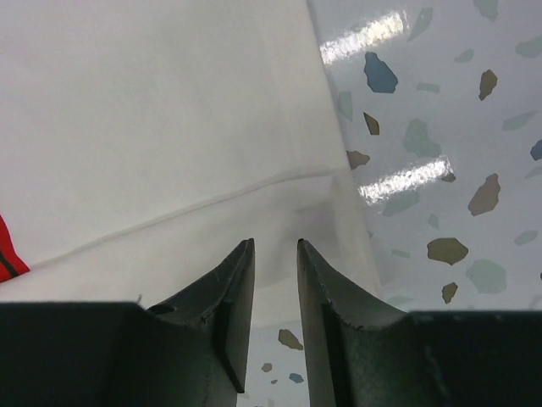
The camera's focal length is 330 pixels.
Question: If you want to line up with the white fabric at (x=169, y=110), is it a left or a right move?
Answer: left

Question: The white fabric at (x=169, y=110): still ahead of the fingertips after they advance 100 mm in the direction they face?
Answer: No

